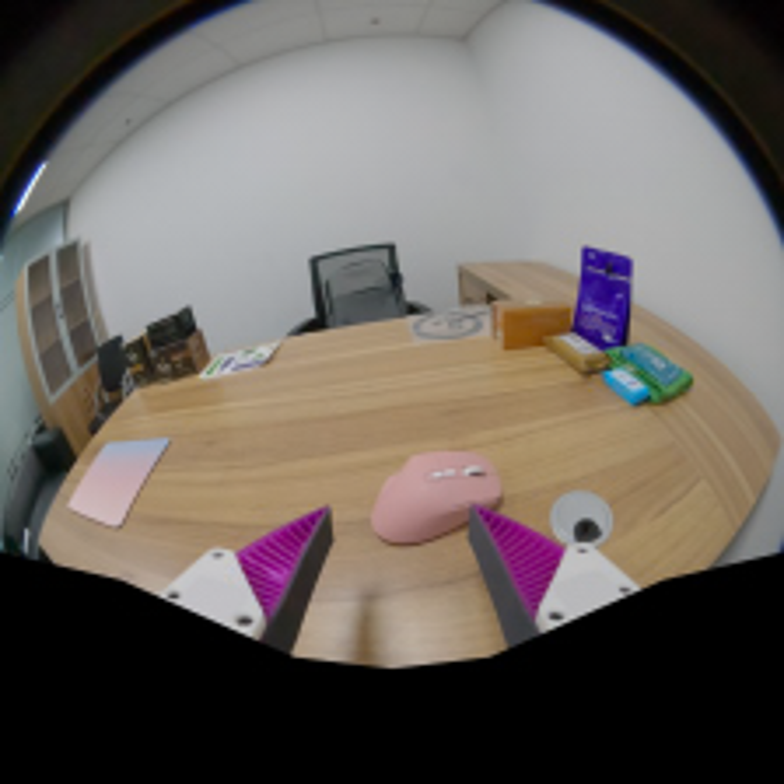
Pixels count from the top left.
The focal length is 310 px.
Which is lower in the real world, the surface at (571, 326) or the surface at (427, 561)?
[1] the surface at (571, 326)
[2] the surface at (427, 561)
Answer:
2
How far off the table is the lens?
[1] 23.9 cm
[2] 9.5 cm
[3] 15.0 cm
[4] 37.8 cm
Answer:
1
